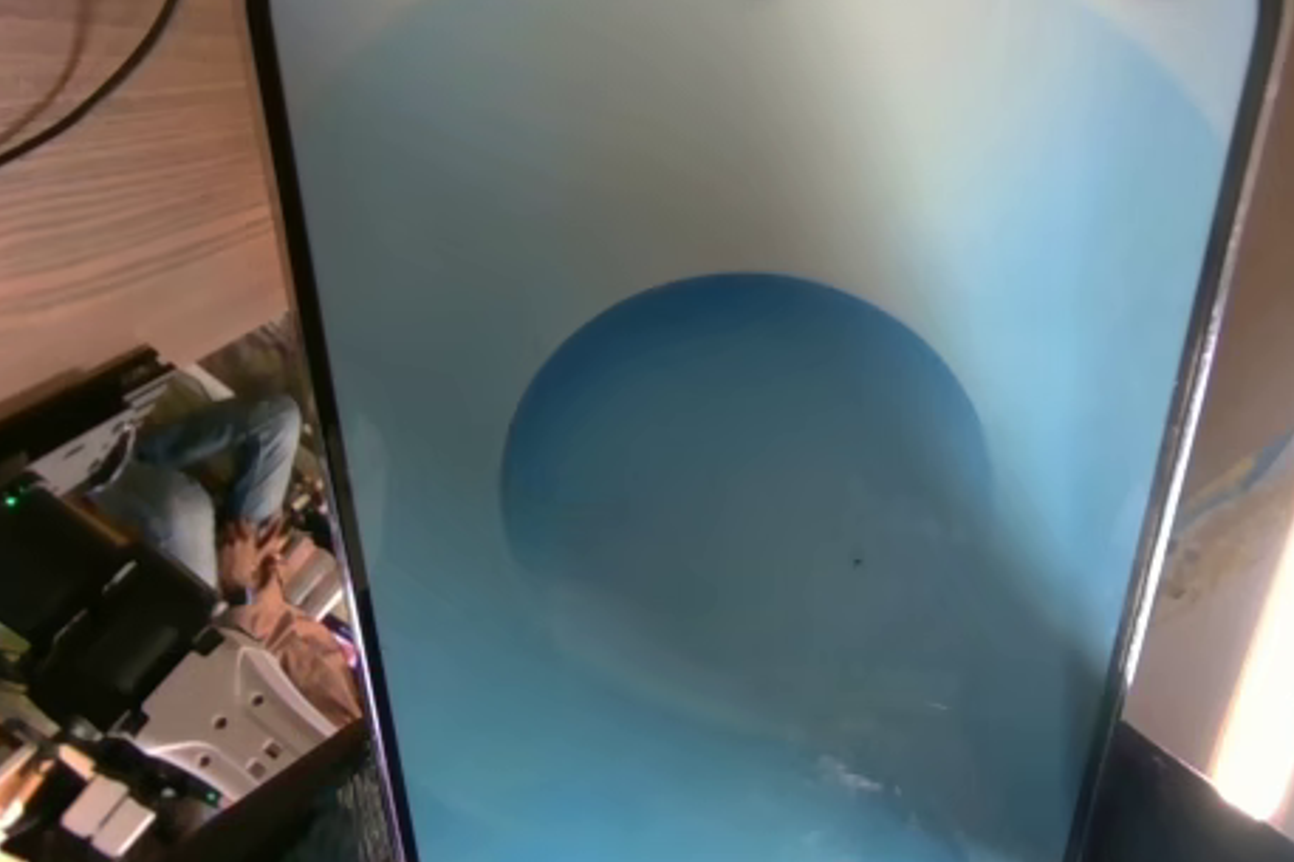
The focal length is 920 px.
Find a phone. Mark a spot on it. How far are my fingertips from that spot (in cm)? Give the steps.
Where the fingertips would meet: pixel (735, 762), depth ≈ 9.5 cm
Phone: pixel (758, 196), depth ≈ 6.8 cm
Forward = object depth − fingertip depth = 6.8 − 9.5 = -2.7 cm
Right of the fingertips ≈ 0.2 cm
Down from the fingertips ≈ -5.2 cm
Distance = √(forward² + right² + down²) = √((-2.7)² + 0.2² + (-5.2)²) = 5.9 cm
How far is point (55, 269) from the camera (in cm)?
39.8
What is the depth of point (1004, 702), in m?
0.086
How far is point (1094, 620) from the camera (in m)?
0.082
